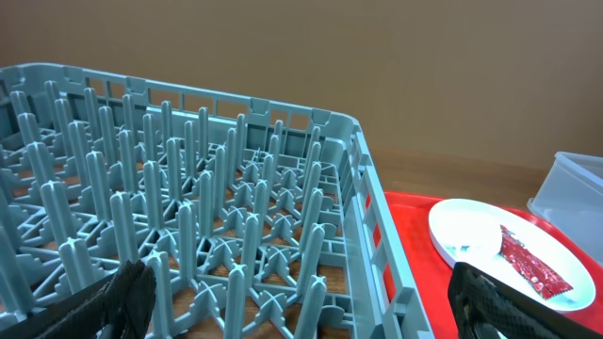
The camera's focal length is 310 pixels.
1. Measuring x from the photo's centre, increasing to the left, is the plate at (457, 215)'s horizontal error negative or positive?
A) positive B) negative
B
2. If the camera were level and pointing due south, would the red wrapper be toward the west or east?
A) west B) east
A
3. Which way should the gripper move sideways to bump into the red wrapper, left or right, from the camera's view?
A) left B) right
B
